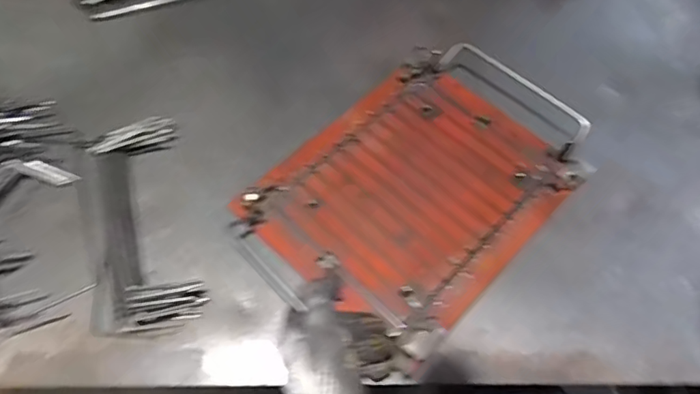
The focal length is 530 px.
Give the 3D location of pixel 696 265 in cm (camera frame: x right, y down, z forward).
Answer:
(35.0, 6.9, 53.4)

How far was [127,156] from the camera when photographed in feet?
1.86

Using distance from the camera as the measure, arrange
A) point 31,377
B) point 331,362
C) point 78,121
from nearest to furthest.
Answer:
point 331,362
point 31,377
point 78,121

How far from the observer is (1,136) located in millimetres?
551

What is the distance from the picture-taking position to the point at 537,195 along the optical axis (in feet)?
1.82

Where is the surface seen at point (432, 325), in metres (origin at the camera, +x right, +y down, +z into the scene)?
(0.073, 0.115, 0.472)

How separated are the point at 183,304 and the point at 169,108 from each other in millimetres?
239

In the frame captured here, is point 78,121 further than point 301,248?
Yes

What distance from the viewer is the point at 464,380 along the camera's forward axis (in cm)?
47.4

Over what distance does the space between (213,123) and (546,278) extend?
389 mm

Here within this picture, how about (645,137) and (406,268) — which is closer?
(406,268)

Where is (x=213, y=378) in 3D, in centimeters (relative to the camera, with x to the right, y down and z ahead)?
(-12.2, 16.3, 47.3)

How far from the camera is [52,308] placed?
0.48 metres

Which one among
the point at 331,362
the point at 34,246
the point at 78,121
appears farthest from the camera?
the point at 78,121

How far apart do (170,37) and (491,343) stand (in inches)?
19.87

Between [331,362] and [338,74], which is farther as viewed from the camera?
[338,74]

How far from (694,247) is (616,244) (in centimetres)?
8.4

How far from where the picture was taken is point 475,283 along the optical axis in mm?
509

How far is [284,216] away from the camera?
53.4cm

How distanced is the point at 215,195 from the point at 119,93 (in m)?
0.20

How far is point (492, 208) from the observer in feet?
1.79

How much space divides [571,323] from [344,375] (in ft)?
0.80

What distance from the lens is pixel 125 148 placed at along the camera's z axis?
1.870 feet
